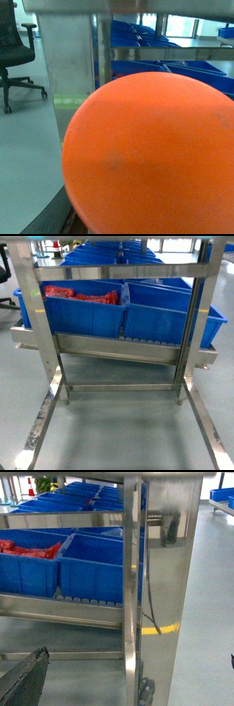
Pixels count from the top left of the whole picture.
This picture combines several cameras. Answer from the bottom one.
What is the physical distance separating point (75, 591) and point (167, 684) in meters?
0.74

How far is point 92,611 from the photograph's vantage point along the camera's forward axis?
0.92 meters

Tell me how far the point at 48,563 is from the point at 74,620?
0.25 m

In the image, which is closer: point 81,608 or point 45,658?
point 45,658

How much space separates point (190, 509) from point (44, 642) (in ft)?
3.56

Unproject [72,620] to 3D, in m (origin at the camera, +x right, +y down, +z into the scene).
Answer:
(-0.183, 0.130, 0.940)

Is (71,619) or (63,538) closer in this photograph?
(71,619)

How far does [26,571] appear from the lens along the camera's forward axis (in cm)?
89.2

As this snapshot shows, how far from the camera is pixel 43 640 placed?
1136mm

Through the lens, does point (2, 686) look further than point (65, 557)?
No

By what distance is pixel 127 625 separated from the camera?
2.619ft

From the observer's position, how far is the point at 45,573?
897 millimetres

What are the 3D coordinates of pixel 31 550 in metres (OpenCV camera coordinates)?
(-0.398, -0.178, 1.081)

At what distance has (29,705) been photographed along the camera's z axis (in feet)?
0.28

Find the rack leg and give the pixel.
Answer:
(132,602)

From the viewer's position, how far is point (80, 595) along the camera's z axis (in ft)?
3.13

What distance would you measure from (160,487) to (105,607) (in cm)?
75.9

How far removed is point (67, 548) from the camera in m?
0.98
